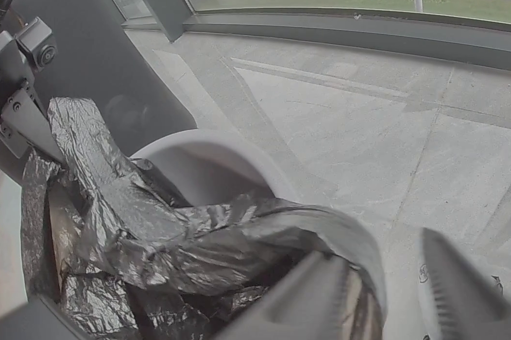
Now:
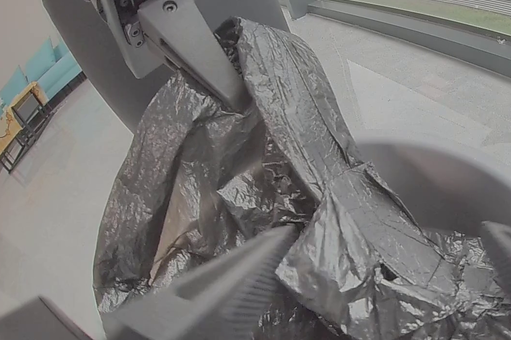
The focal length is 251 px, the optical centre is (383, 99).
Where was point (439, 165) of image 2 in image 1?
[219, 154]
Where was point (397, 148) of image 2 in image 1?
[191, 149]
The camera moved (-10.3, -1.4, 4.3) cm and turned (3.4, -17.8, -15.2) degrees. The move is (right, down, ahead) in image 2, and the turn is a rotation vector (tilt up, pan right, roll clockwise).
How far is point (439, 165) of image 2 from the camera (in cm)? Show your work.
In image 1: (219, 154)
Lens distortion: too large to triangulate
Depth by eye ~ 14.1 cm
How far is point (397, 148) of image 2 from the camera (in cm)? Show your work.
In image 1: (191, 149)
Lens distortion: too large to triangulate
Depth by eye ~ 14.9 cm
